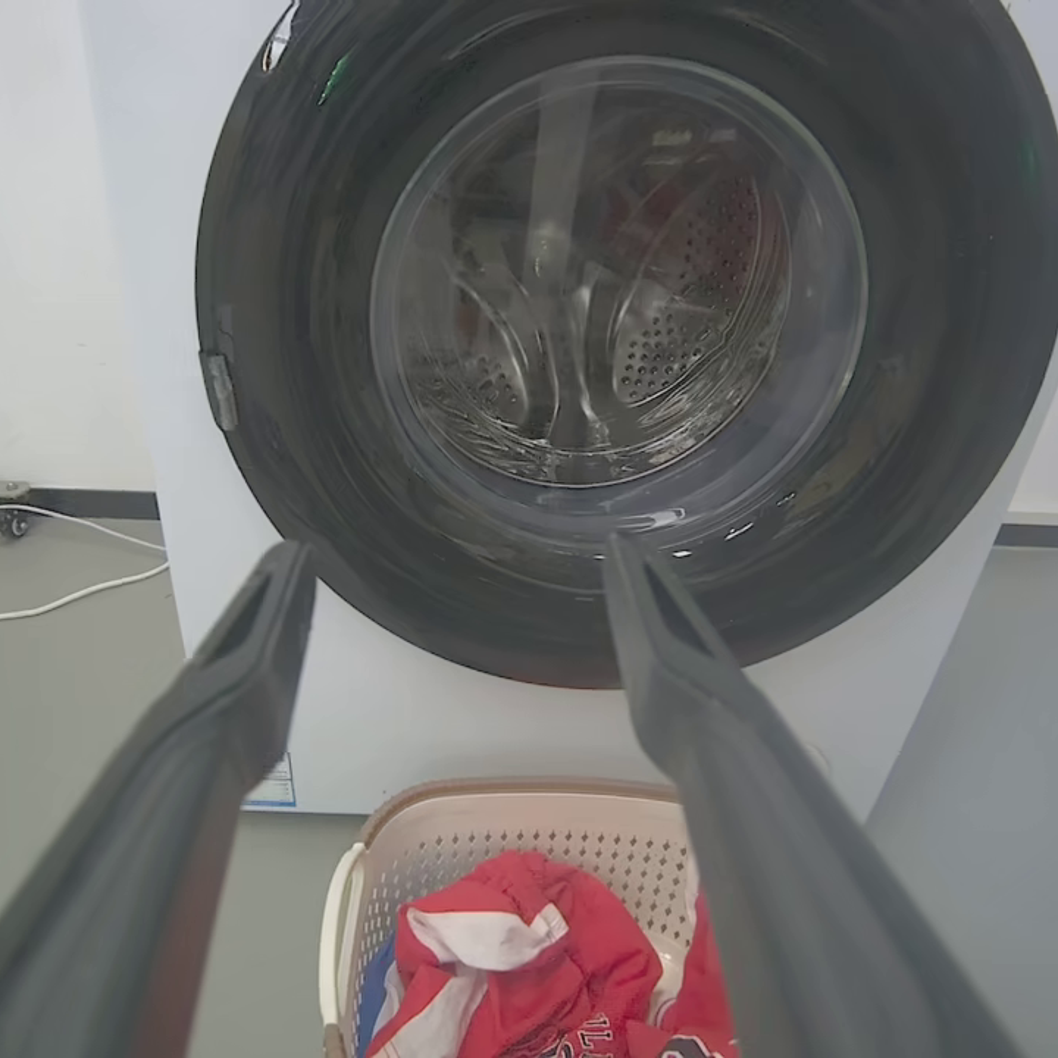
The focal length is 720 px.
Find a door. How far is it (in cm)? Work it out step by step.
Location: (265, 294)
Endpoints: (200, 344), (1049, 344)
Size in pixels = 1049 - 200 = 849 px
Physical size ≈ 48.6 cm
Depth = focal length × physical size / size in pixels = 720 × 48.6 / 849 = 41.2 cm
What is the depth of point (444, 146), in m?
0.409
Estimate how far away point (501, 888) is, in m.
0.506
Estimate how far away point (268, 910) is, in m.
0.605
